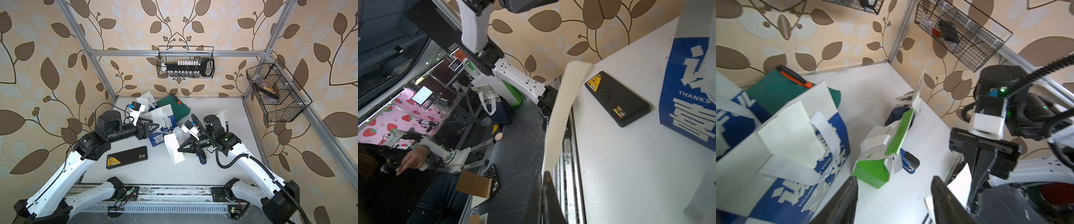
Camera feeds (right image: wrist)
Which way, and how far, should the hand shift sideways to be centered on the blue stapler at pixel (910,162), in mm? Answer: That's 57 mm to the right.
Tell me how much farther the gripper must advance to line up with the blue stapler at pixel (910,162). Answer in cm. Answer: The blue stapler at pixel (910,162) is 26.9 cm ahead.
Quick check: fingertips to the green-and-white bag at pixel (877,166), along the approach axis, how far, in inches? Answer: I'd say 6.5 in.
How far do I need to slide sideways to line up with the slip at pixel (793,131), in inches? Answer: 6.5 in to the left, roughly.
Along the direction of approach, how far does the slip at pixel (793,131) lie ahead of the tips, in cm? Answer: 10.6 cm ahead.
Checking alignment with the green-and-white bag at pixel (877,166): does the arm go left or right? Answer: Pretty sure it's left.
